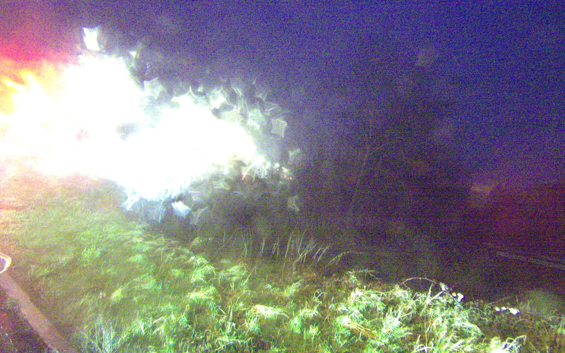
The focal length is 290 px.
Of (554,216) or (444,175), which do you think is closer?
(444,175)

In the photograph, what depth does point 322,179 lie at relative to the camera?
82.3ft

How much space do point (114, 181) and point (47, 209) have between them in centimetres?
1375

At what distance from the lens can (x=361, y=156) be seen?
25.7 m

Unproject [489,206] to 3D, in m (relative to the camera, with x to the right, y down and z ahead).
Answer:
(49.58, 5.13, 69.92)

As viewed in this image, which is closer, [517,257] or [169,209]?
[169,209]

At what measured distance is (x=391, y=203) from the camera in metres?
28.8

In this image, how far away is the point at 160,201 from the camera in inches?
819

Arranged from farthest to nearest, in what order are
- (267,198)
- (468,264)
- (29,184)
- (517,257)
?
(267,198) → (517,257) → (468,264) → (29,184)

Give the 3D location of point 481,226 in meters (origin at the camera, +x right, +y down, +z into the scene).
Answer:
(45.23, 9.39, 66.39)

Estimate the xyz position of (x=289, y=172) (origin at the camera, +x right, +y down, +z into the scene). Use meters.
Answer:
(1.15, -2.23, 56.05)

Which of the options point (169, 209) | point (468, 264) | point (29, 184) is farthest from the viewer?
point (468, 264)

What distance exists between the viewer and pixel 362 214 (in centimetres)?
2633

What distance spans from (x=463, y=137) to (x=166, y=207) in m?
21.5

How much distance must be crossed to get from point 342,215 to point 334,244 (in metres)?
5.61

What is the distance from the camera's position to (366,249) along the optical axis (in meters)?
22.4

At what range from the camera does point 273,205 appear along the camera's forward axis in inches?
1310

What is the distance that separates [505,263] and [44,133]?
3328cm

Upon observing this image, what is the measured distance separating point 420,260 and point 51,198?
21.9 metres

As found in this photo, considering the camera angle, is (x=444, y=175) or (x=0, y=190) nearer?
(x=0, y=190)

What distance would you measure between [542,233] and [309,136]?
5597 cm

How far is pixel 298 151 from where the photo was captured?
79.2m

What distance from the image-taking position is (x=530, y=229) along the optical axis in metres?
64.4
